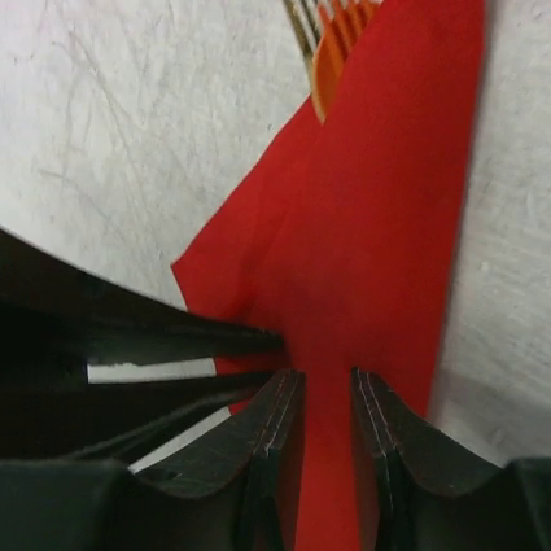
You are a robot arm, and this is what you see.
(1) How far is the thin red paper napkin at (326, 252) from the end of the gripper fingers?
A) 0.052 m B) 0.081 m
Solution: A
(2) How much more must the gripper move forward for its fingers to be level with the slim orange fork?
A) 0.055 m B) 0.099 m
Solution: B
(3) sideways offset the slim orange fork vs gripper
Solution: Right: 0.002 m.
